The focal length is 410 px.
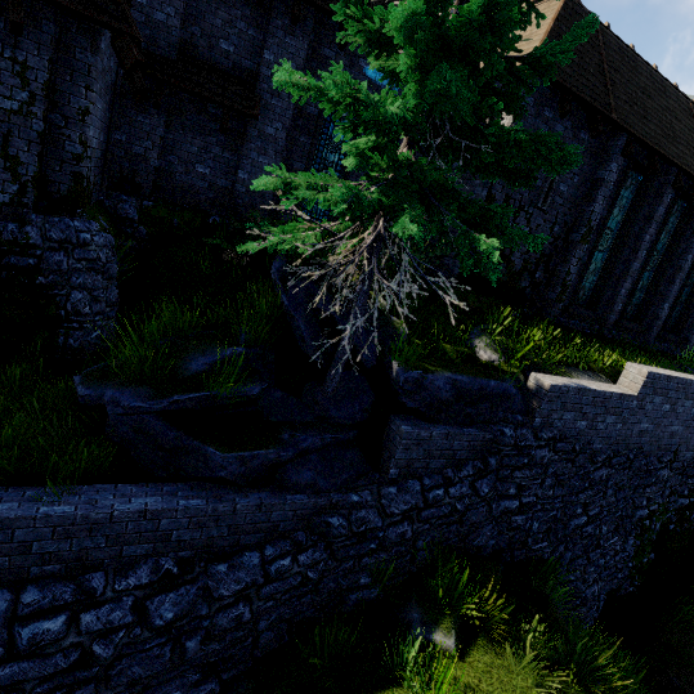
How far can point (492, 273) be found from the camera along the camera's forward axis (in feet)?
16.3

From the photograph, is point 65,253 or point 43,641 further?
point 65,253

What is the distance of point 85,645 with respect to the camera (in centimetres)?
523

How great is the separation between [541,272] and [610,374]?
3918 millimetres

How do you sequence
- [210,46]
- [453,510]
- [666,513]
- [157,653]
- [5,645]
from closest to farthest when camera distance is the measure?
[5,645] → [157,653] → [453,510] → [210,46] → [666,513]

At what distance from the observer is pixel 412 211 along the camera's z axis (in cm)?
455

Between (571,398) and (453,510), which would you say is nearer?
(453,510)

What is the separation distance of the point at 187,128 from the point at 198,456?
8.61 m

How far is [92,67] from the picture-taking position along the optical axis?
7080 millimetres

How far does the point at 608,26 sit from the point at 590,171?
510 centimetres

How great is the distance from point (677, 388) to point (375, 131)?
9.66m

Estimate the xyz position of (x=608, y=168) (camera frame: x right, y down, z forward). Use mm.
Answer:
(7856, -5379, 11825)

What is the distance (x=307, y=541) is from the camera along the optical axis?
6.61m

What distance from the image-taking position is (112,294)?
8.51m

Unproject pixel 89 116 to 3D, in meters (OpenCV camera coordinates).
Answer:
(-4.56, -4.10, 7.36)

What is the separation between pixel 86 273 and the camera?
307 inches

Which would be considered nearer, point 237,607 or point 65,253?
point 237,607

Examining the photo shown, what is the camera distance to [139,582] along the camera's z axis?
18.3 feet

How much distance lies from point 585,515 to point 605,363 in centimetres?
406

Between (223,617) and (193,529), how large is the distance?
4.44 ft

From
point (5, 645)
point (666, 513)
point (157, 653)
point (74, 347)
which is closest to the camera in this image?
point (5, 645)

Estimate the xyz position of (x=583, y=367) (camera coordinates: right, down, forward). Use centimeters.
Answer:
(595, 51, 1010)

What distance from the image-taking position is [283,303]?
716cm
